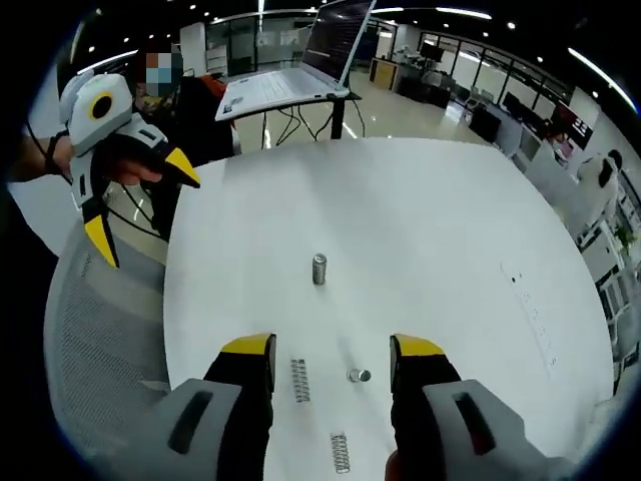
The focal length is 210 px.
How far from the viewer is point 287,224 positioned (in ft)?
1.075

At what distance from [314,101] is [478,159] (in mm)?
581

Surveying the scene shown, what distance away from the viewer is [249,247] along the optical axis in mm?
299

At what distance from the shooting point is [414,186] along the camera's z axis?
1.344ft

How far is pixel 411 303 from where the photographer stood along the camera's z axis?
0.263 metres

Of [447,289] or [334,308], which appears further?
[447,289]

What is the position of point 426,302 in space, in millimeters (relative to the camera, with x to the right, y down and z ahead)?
(135, 79, 264)

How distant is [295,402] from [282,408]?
1.7 centimetres

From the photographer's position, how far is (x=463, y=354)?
0.716 feet

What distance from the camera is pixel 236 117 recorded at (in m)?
0.316

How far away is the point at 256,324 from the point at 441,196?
1.369 ft

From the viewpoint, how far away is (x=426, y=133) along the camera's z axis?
2469mm

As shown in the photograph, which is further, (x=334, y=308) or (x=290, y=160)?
(x=290, y=160)

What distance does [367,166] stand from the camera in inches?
17.22

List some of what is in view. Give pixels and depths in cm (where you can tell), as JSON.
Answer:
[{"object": "mesh chair", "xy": [101, 342]}, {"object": "bare pin", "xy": [360, 376], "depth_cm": 15.9}]

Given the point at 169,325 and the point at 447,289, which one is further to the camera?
the point at 447,289

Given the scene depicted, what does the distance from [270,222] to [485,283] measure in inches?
14.68

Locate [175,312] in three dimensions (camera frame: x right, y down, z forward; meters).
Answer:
(-0.213, 0.093, 0.229)
